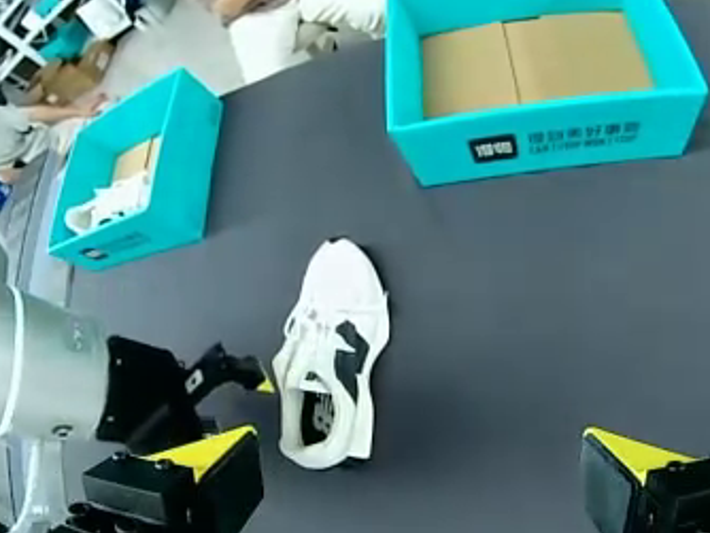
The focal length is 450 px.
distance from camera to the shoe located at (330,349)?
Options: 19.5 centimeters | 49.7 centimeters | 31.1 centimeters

49.7 centimeters

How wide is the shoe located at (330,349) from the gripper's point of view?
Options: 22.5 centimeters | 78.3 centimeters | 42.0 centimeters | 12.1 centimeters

12.1 centimeters

